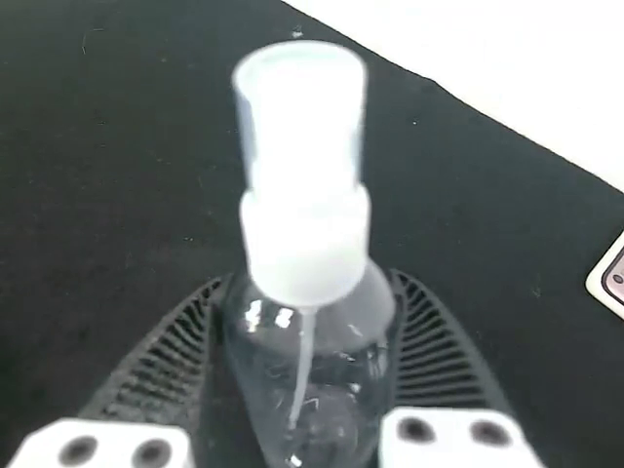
Tell me which of the spot at (509,316) and the spot at (398,19) is more distant from the lens. Reply in plain English.

The spot at (398,19) is further away.

If you measured from the camera, would the spot at (536,330) or the spot at (448,356) be closer? Reply in plain English.

Should be the spot at (448,356).

Tell me the distance from the viewpoint to the spot at (419,431). Use cm. Reply in plain English.

7.9 centimetres, roughly.

What is the depth value of the spot at (102,341), in cm? Reply in plain English.

The camera is 17.2 centimetres from the spot at (102,341).

